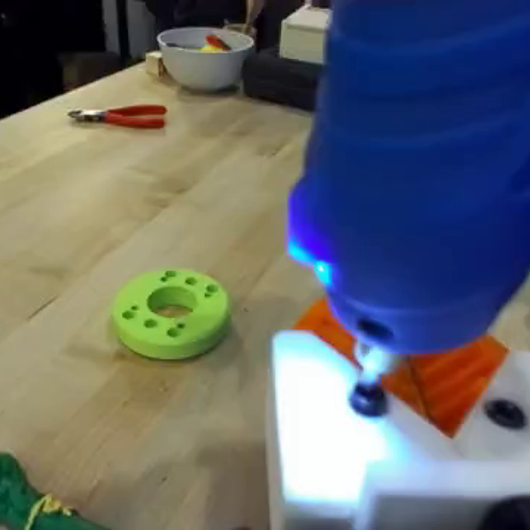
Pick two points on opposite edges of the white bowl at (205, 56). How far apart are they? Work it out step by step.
Real span ≈ 12.5 cm
Edges: (162, 59), (243, 59)
Span in pixels = 243 - 162 = 81 px
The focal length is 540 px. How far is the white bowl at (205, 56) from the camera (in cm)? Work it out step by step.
Distance = focal length · real span / span in pixels = 540 · 12.5 / 81 = 83.3 cm
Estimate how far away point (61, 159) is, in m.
0.642
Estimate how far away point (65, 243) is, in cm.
49.9
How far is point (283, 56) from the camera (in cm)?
82.6
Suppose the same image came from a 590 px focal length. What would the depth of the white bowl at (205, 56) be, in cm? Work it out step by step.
Distance = focal length · real span / span in pixels = 590 · 12.5 / 81 = 91.0 cm
